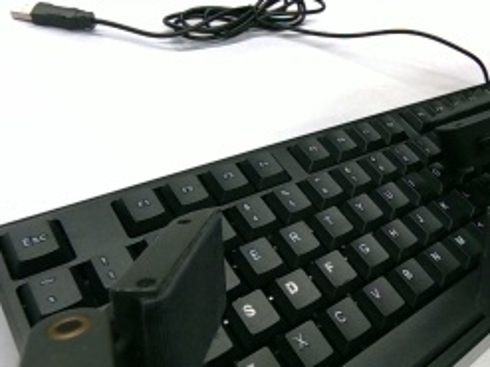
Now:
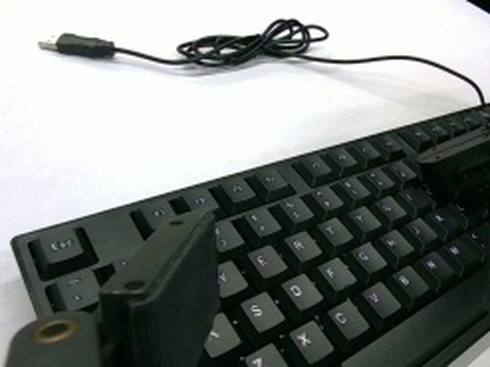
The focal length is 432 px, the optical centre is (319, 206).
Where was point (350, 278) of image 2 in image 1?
[350, 273]
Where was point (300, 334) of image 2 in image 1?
[297, 335]
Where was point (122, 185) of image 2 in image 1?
[103, 170]
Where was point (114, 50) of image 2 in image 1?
[94, 22]
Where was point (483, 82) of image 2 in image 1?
[487, 58]
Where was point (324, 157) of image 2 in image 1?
[321, 140]
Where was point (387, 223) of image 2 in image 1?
[389, 211]
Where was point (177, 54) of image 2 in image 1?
[163, 26]
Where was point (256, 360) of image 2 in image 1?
[249, 365]
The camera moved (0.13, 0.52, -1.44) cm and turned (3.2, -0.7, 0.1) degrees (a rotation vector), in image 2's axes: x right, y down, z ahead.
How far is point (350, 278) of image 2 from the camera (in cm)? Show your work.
Match in image 1: (350, 273)
Lens distortion: small
Without the rotation = (350, 273) rotated by (-3.2, 0.7, -0.1) degrees = (356, 298)
Shift in y = 298 − 278 = 20 px
Pixels from centre = 298 − 206 = 92 px
Depth = (focal length × move down − pixels from centre × move ahead) / shift = (432 × 0.52 − 92 × (-1.44)) / 20 = (224.64 − (-132.48)) / 20 = 357.12 / 20 = 17.9 cm
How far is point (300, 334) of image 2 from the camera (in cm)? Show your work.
Match in image 1: (297, 335)
Lens distortion: small
Without the rotation = (297, 335) rotated by (-3.2, 0.7, -0.1) degrees = (302, 362)
Shift in y = 362 − 334 = 28 px
Pixels from centre = 362 − 206 = 156 px
Depth = (focal length × move down − pixels from centre × move ahead) / shift = (432 × 0.52 − 156 × (-1.44)) / 28 = (224.64 − (-224.64)) / 28 = 449.28 / 28 = 16.0 cm
